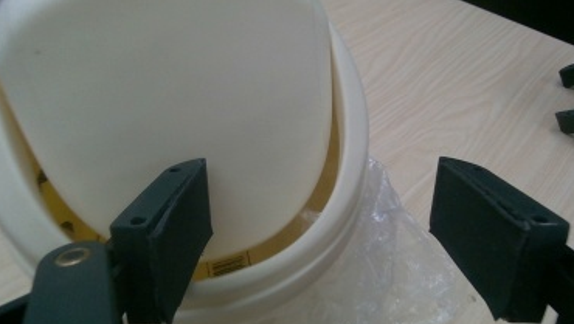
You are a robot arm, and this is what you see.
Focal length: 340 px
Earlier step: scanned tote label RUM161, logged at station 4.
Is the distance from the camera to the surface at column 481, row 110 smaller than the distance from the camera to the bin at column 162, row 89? no
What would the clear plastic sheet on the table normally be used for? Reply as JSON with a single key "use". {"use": "wrapping or packaging items"}
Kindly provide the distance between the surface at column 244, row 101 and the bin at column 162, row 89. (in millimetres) roughly 29 mm
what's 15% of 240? It's 36
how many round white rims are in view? Just one
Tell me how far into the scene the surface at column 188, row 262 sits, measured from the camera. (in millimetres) roughly 82 mm
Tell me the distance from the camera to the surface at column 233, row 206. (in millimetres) roughly 127 mm
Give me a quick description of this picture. A round white container with a white piece inside sits on a light wood-grain surface beside crinkled clear plastic, with dark gripper fingers in front.
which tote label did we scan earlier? The tote label scanned earlier was RUM161.
